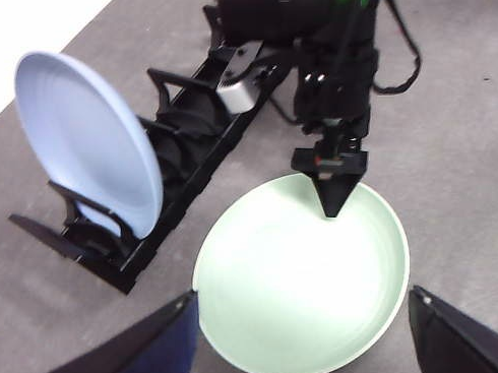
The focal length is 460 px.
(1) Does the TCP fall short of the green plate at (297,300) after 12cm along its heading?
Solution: Yes
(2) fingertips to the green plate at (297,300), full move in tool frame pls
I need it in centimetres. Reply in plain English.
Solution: It's 0.7cm left, 15.6cm down and 25.5cm forward.
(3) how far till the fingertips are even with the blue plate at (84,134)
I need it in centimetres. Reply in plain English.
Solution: 35.5cm or so.
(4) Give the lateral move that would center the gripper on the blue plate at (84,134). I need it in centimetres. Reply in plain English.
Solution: Just about 22.4cm left.
